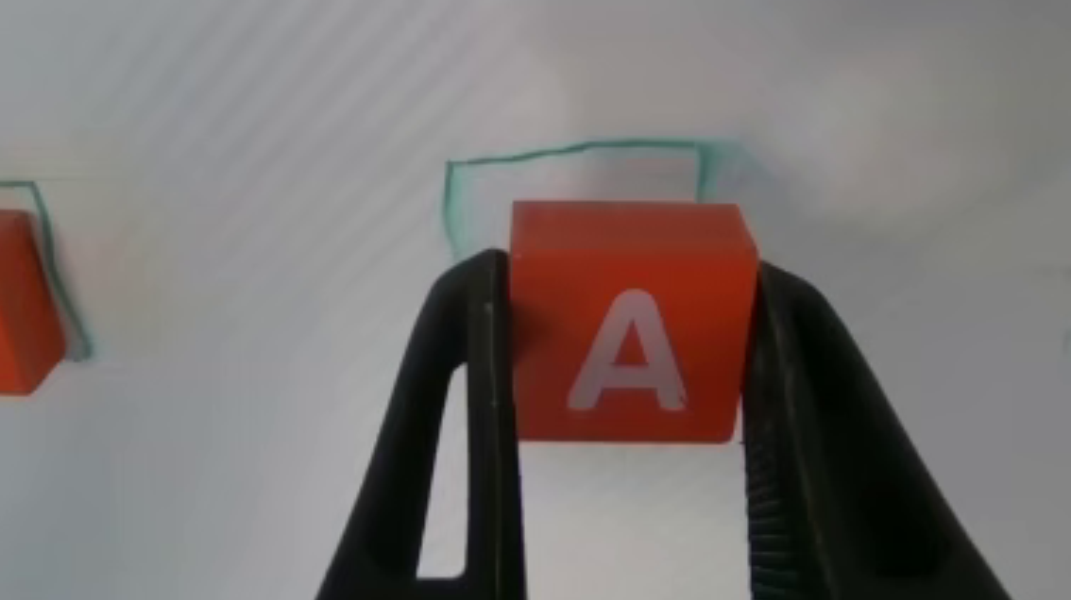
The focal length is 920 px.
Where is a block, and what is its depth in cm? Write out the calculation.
Location: (630, 270)
Opposite edges: (514, 321), (749, 321)
Size in the image = 749 - 514 = 235 px
Physical size ≈ 2.9 cm
Depth = focal length · physical size / size in the image = 920 · 2.9 / 235 = 11.4 cm
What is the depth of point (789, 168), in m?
0.147
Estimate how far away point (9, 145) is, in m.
0.150
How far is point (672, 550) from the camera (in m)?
0.193
